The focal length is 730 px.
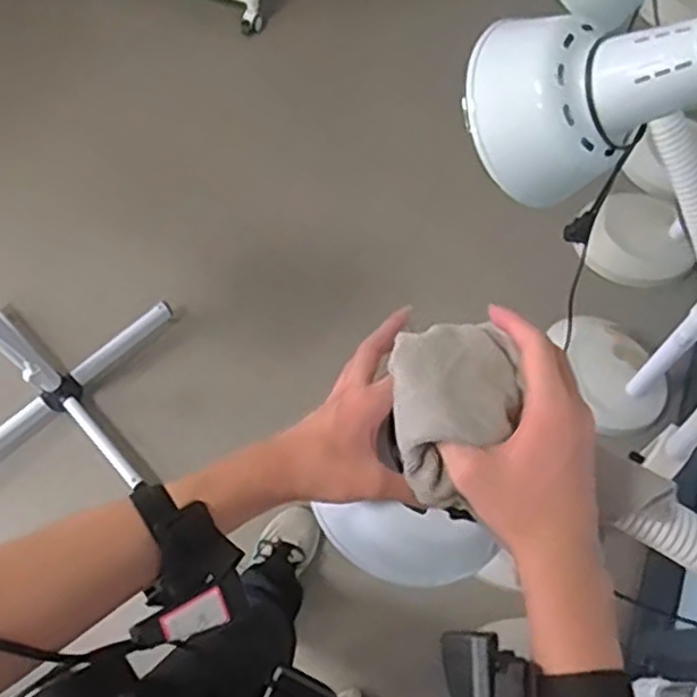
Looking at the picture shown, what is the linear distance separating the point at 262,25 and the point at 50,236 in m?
0.901

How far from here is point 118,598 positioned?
43.1 cm

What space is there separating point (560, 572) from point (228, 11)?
1.999 metres

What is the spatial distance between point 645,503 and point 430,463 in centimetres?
15.4

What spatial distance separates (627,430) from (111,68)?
1699 millimetres

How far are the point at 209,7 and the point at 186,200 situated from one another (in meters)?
0.548

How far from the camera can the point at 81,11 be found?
6.650 feet

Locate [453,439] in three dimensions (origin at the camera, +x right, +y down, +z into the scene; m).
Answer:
(0.062, 0.054, 0.429)

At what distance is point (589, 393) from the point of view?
1.528 meters

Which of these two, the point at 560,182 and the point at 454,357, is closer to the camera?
the point at 454,357

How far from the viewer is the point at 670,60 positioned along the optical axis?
0.586 meters

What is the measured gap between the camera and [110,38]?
2067mm

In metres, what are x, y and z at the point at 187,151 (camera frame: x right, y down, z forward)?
(-0.487, -0.597, 2.206)

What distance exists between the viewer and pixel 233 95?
6.943ft

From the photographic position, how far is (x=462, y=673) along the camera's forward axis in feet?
1.320

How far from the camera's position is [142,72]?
2104 mm

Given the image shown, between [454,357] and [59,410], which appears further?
[59,410]

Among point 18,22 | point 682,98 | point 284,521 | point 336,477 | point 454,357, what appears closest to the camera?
point 454,357

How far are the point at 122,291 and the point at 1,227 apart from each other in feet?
1.301

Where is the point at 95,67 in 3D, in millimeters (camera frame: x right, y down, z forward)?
(-726, -807, 2092)

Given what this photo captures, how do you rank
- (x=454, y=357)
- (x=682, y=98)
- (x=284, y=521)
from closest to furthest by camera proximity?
(x=454, y=357) < (x=682, y=98) < (x=284, y=521)

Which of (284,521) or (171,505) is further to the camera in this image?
(284,521)

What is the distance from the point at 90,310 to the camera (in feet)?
7.423
